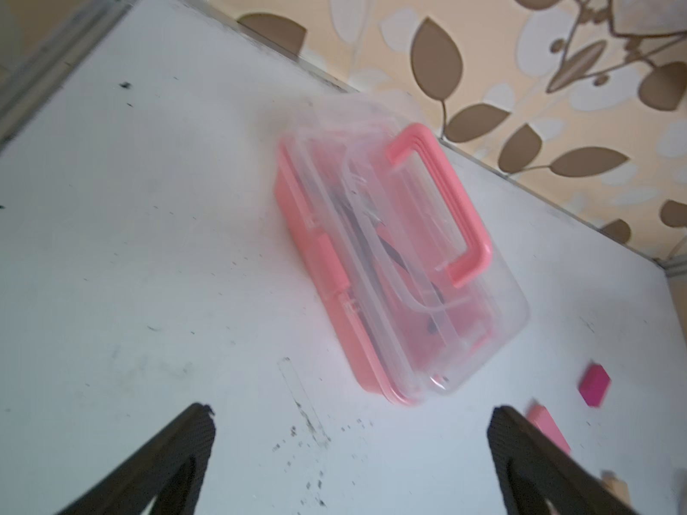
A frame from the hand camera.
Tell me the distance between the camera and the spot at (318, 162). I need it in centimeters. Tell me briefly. Looks like 26.6 cm.
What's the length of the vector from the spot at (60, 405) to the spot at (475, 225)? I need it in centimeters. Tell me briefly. Somewhere around 33.4 cm.
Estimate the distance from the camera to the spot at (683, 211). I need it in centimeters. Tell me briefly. 54.3 cm, roughly.
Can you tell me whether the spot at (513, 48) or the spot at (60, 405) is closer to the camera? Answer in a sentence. The spot at (60, 405) is closer to the camera.
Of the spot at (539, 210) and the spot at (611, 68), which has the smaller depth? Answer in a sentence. The spot at (611, 68) is the nearer one.
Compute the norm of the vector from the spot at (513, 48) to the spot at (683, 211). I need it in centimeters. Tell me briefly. About 49.6 cm apart.
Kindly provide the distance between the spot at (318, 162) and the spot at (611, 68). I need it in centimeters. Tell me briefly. Around 44.4 cm, point to point.
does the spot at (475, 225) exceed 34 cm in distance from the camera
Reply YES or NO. NO
